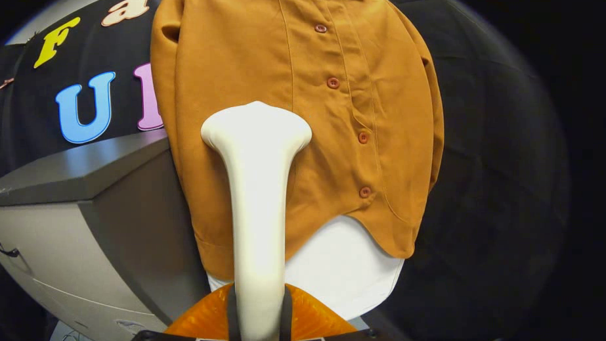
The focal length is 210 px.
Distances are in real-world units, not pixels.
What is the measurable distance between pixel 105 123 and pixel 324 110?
845 millimetres

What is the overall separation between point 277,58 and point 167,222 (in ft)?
0.85

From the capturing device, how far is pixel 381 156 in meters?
0.30

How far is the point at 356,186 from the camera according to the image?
27.9 cm

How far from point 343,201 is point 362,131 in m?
0.11

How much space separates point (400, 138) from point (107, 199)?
356 mm

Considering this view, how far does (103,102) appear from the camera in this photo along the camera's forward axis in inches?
20.75

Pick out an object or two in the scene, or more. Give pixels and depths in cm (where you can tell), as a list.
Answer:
- white garment steamer (257,212)
- mustard-brown shirt (296,101): 24.6 cm
- grey cabinet (79,212): 7.9 cm

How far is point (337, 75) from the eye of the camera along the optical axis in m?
0.26

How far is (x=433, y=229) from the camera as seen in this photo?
0.67 m

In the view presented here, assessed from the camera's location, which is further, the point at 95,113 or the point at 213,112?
the point at 95,113

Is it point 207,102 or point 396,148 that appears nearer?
point 207,102

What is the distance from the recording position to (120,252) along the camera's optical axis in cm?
10.2

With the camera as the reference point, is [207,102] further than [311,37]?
No

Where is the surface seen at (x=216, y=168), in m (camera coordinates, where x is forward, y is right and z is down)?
(0.227, -0.095, -0.004)

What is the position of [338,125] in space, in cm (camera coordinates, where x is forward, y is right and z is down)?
(26.0, 4.5, -6.4)

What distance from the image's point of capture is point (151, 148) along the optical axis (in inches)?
6.75

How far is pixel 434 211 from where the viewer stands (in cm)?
67.7
